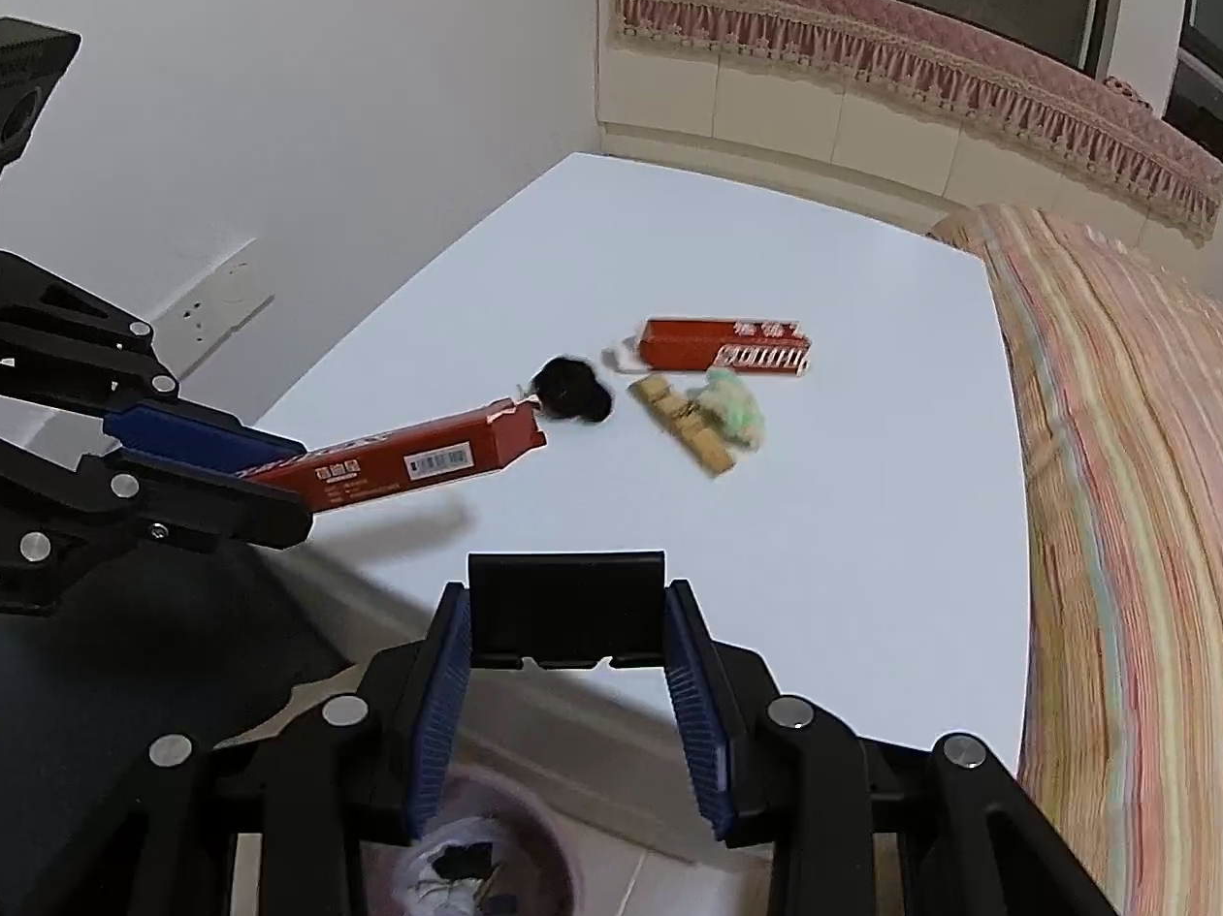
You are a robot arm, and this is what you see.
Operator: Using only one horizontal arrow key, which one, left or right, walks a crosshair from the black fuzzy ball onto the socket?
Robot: left
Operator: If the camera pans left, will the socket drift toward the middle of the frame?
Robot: yes
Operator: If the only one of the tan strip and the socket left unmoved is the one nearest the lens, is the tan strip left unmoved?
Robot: yes
